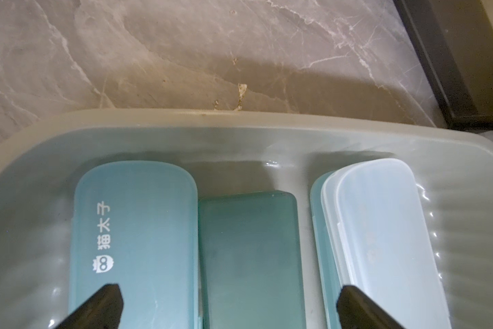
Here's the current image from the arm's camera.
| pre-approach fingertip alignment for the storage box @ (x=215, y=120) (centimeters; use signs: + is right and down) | [-0.5, -5.5] |
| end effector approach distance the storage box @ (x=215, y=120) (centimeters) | 5.4 |
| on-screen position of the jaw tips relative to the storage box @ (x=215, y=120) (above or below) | below |
